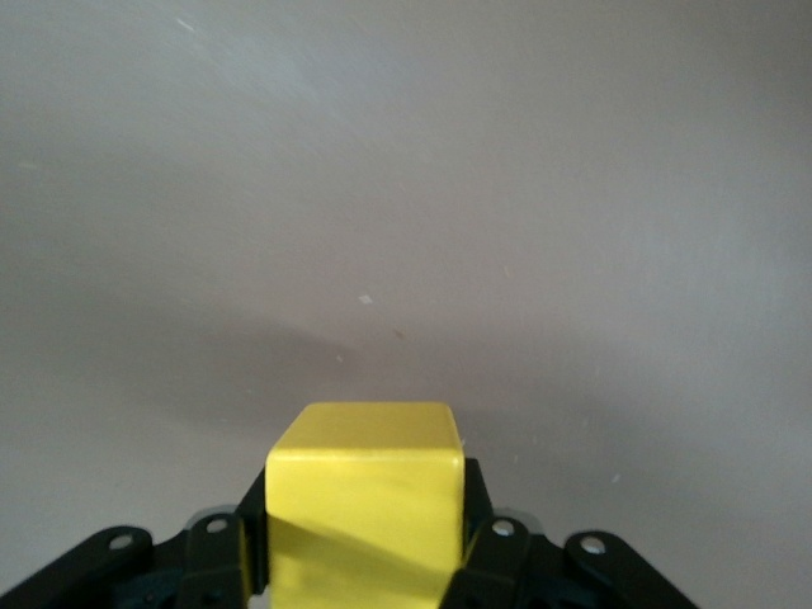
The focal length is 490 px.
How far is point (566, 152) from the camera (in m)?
0.219
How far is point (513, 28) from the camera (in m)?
0.209
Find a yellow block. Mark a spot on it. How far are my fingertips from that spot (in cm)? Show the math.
Where the fingertips would meet: at (376, 485), depth ≈ 16.4 cm
Yellow block: at (364, 478), depth ≈ 12.9 cm
Forward = object depth - fingertip depth = 12.9 - 16.4 = -3.5 cm
Right of the fingertips ≈ -0.1 cm
Down from the fingertips ≈ -1.4 cm
Distance = √(forward² + right² + down²) = √((-3.5)² + (-0.1)² + (-1.4)²) = 3.8 cm
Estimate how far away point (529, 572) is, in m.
0.101
